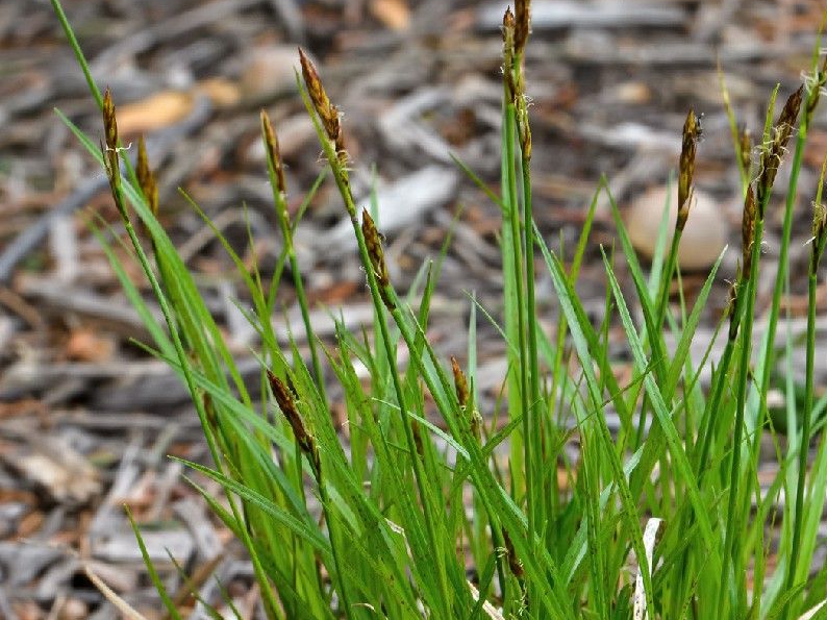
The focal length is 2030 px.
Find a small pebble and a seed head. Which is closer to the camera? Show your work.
Small pebble: at (695, 229), depth ≈ 55.9 cm
Seed head: at (687, 167), depth ≈ 27.4 cm
Compare the depths: 27.4 < 55.9
Closer to the camera: seed head
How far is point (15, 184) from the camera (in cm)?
64.9
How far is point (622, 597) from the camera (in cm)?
32.4
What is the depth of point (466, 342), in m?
0.548
